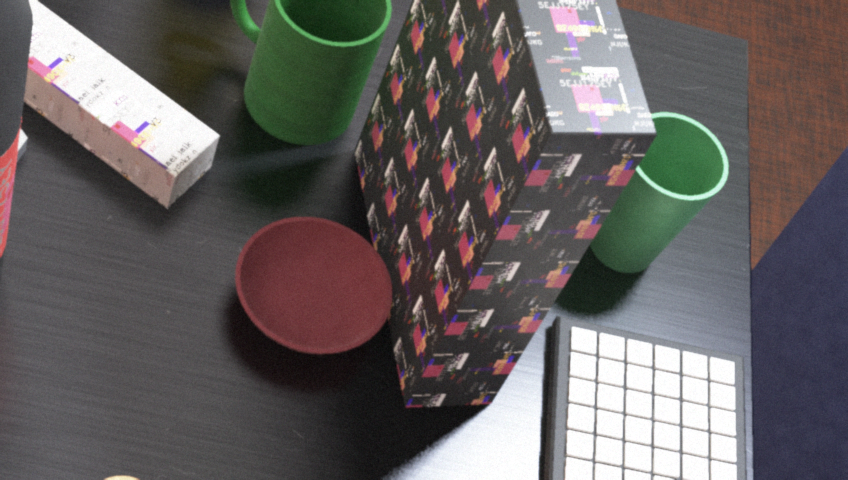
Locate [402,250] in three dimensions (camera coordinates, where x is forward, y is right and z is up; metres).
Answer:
(1.087, -0.013, -0.006)

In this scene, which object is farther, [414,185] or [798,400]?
[798,400]

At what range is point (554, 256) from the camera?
96.1cm

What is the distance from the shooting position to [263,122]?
117.2cm

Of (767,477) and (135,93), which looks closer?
(135,93)

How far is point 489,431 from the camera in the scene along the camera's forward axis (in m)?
1.093

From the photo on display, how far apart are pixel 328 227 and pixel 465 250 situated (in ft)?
0.530

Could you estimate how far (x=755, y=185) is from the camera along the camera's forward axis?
2.542 meters

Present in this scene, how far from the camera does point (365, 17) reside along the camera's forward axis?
1.159 meters

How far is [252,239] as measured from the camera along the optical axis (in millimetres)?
1093

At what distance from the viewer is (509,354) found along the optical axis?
3.447 feet

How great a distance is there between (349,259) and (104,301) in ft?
0.514

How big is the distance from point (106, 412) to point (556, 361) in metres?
0.285

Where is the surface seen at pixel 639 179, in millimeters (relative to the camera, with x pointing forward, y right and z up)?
(1106, 135, 38)

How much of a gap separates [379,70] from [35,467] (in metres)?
0.388

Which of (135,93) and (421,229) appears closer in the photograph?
(421,229)

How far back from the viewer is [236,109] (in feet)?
3.870
